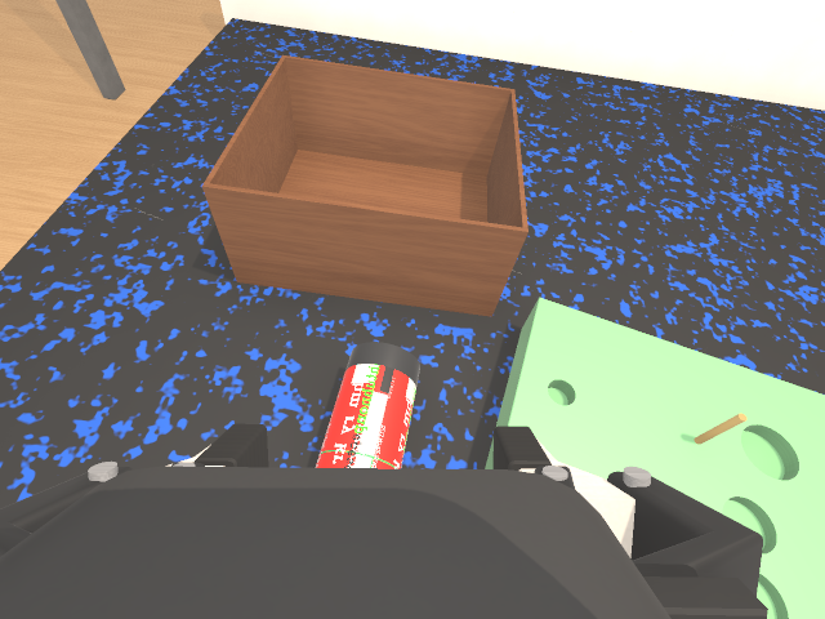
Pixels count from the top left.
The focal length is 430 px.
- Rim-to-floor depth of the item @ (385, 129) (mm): 85
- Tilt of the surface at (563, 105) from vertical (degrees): 90
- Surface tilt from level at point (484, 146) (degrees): 90
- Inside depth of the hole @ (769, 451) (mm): 10
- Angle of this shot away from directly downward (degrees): 36
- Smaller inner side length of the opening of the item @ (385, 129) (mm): 165
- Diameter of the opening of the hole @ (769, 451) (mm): 31
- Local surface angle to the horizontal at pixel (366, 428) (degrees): 1
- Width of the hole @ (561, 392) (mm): 16
